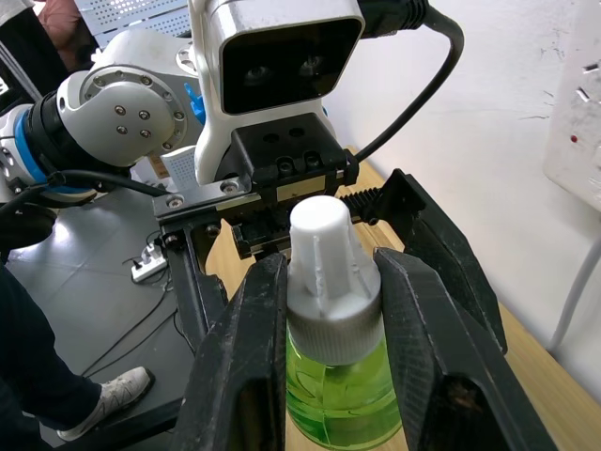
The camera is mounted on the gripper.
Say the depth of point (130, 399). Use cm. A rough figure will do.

roughly 103 cm

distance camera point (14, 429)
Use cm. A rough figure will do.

roughly 61 cm

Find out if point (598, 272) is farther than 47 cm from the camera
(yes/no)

no

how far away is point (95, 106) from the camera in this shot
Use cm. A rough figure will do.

roughly 19 cm

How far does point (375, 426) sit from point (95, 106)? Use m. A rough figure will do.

roughly 0.20 m

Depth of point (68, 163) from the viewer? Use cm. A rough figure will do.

roughly 22 cm

